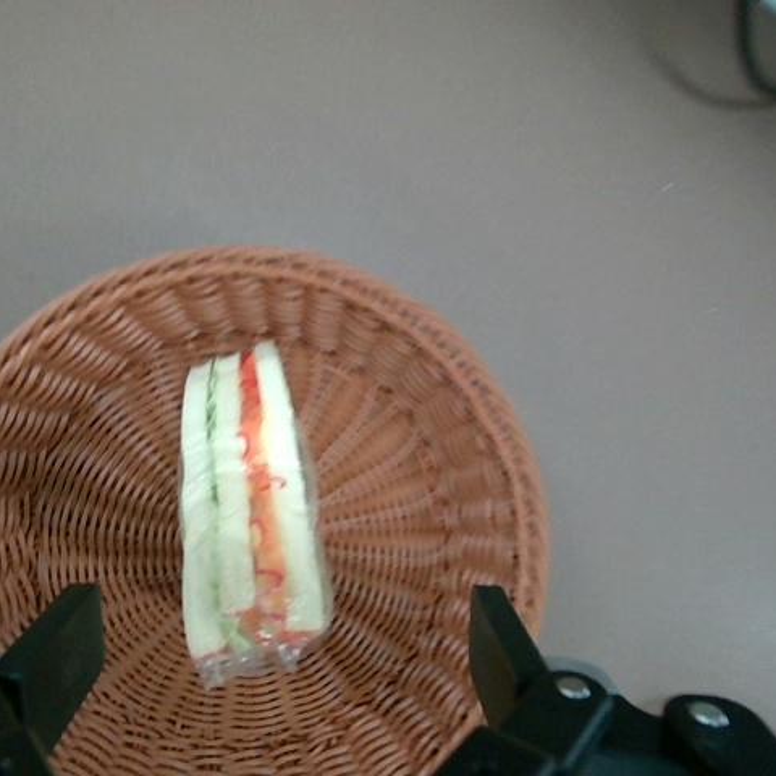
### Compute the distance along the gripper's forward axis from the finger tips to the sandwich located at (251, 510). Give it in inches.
3.0

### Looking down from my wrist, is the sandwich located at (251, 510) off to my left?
Yes

